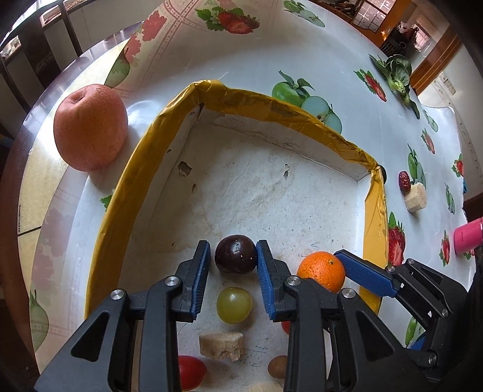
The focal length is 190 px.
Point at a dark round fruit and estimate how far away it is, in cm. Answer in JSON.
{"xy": [235, 253], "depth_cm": 10.7}
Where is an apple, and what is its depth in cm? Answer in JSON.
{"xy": [91, 118], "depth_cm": 9.3}
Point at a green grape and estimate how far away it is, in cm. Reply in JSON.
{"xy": [235, 301], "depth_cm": 10.3}
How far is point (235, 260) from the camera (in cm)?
10.6
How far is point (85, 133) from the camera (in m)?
0.09
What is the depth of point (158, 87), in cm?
15.9
